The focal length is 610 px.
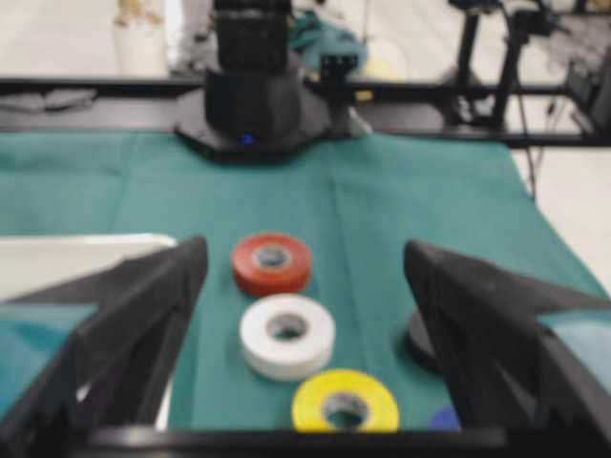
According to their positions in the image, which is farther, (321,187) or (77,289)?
(321,187)

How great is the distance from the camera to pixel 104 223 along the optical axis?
0.635m

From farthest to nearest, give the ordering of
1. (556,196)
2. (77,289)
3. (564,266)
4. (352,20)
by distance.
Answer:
(352,20) > (556,196) > (564,266) > (77,289)

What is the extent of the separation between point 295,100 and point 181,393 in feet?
1.432

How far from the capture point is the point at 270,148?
0.750 meters

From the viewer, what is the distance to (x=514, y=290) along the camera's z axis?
11.3 cm

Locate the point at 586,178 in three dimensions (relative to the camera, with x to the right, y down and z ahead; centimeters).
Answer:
(133.0, -21.0, 276.9)

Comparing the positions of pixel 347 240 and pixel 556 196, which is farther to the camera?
pixel 556 196

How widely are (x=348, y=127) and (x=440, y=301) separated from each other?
70.8cm

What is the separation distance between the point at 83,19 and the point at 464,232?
3706 millimetres

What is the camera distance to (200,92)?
0.877 metres

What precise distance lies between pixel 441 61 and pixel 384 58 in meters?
0.538

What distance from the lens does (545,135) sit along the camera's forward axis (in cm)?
83.7

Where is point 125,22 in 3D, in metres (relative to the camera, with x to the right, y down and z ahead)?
(-0.668, -0.795, 2.380)

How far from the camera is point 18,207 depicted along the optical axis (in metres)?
0.656

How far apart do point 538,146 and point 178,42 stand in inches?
97.08

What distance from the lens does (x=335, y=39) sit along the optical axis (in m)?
2.774

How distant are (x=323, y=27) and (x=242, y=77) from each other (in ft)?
7.155

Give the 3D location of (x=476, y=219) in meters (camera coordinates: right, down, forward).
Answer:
(0.200, -0.005, 0.670)

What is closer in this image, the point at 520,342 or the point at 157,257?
the point at 520,342

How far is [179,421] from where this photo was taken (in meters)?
0.439

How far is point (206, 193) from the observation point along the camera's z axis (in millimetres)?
692

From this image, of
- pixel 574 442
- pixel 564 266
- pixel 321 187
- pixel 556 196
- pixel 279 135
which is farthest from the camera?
pixel 556 196
